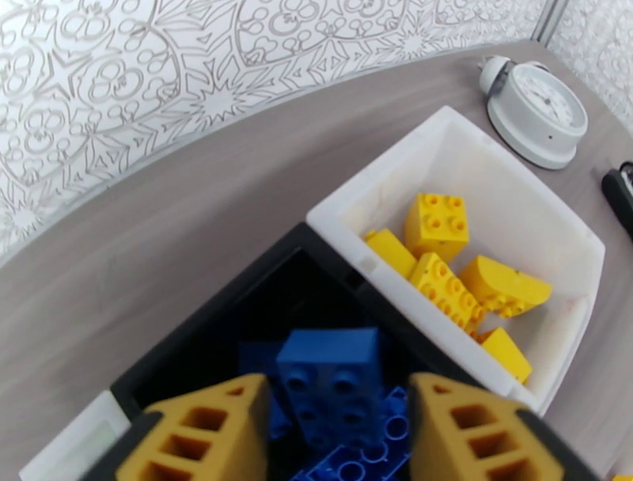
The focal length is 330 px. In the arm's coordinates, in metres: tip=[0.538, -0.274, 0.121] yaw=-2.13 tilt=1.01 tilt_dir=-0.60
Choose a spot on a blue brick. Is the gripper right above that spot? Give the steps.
Blue brick: pixel (328, 380)
Spot straight below the gripper: (337, 393)
Offset right in the picture ≈ -0.003 m
Offset up in the picture ≈ 0.004 m
Picture right, in the arm's axes = (cos(yaw), sin(yaw)) = (cos(-2.13), sin(-2.13)) = (-0.531, -0.848)
Picture up, in the arm's axes = (-sin(yaw), cos(yaw)) = (0.848, -0.531)
Move = offset right · picture right + offset up · picture up = -0.003 · (-0.531, -0.848) + 0.004 · (0.848, -0.531) = (0.005, 0.000) m
Goal = tip + move = (0.538, -0.274) + (0.005, 0.000) = (0.543, -0.274) m
Length of the move = √(0.005² + 0.000²) = 0.005 m
Lined up (within 0.02 m)? 0.005 < 0.02, so yes
